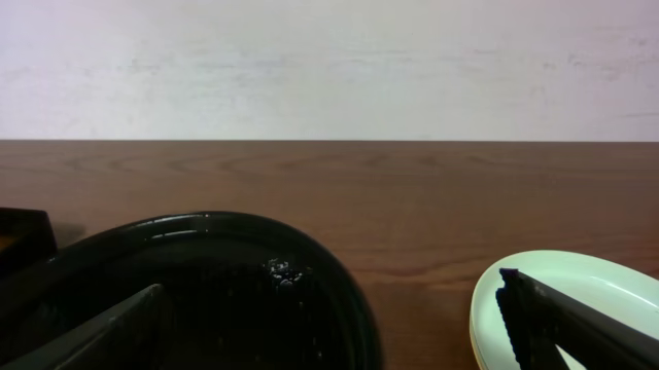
(1) sideways move needed to align with the pale plate seen at (610, 287)? Measure in inches. Leave out the unit. Use signs: + is right.
Solution: 9.4
(2) How far is it, along the gripper's heading, from the fingertips to the pale plate seen at (610, 287)? Measure in inches. Leave out the unit.
Solution: 5.8
